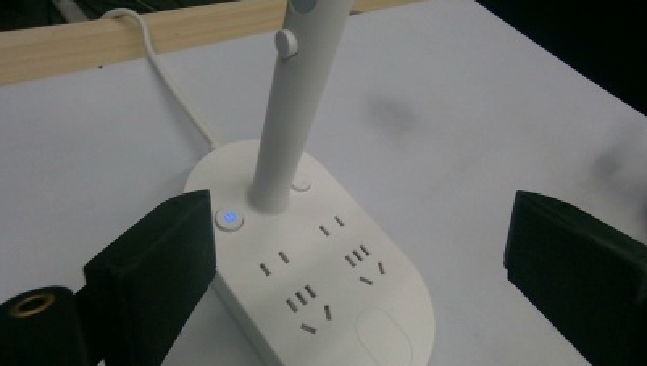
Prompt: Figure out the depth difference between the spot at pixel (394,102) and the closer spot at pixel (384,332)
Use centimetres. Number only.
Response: 17.7

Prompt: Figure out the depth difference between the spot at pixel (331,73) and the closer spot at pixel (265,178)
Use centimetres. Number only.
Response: 17.6

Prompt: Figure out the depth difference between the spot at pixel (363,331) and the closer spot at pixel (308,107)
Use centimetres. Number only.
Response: 3.3

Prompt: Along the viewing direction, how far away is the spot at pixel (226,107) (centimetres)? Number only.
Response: 29.6

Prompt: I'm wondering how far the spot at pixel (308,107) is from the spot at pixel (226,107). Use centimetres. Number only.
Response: 16.7

